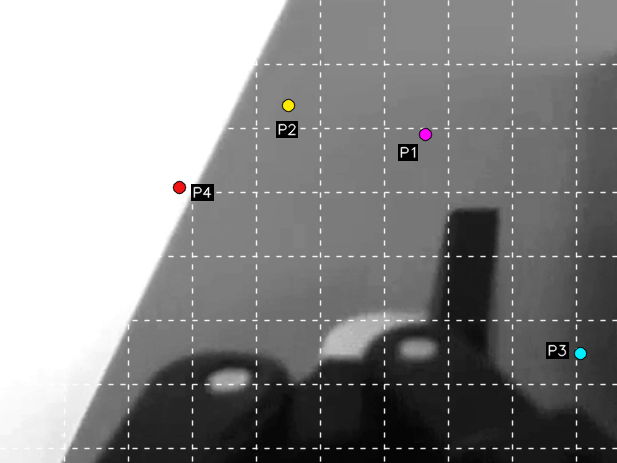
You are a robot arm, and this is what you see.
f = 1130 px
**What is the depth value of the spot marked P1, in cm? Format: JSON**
{"value_cm": 21.9}

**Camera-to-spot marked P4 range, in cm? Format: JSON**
{"value_cm": 23.7}

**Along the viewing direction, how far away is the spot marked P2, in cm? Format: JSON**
{"value_cm": 22.5}

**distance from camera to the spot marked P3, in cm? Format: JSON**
{"value_cm": 22.2}

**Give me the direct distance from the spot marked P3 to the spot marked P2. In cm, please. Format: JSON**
{"value_cm": 7.6}

